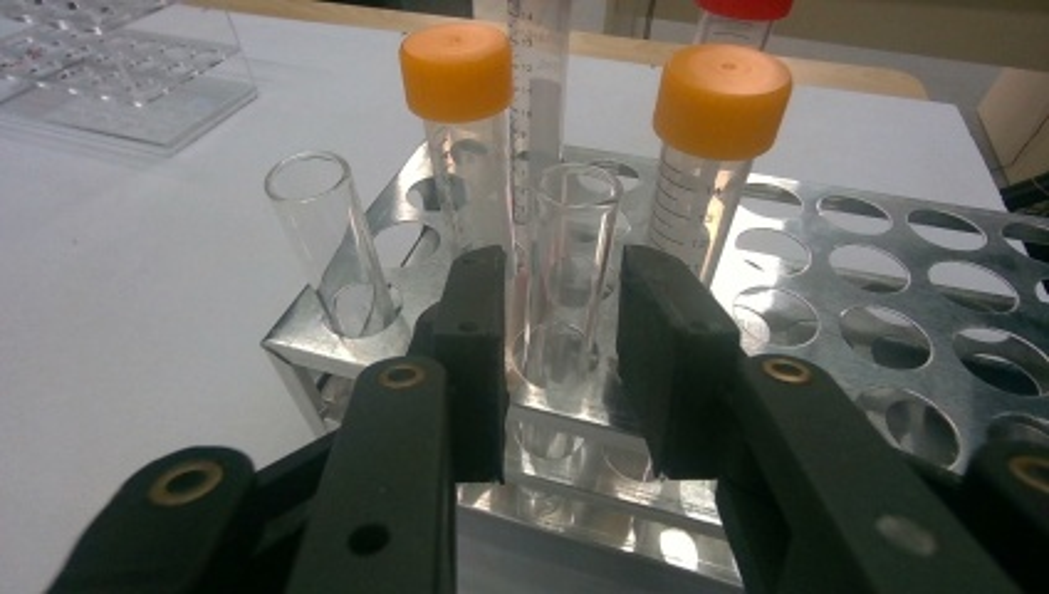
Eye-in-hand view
[request] The orange cap at pixel [726, 80] — how wide is it in reality?
A: 0.5 cm
B: 0.2 cm
C: 0.9 cm
D: 2.0 cm
[reply] D
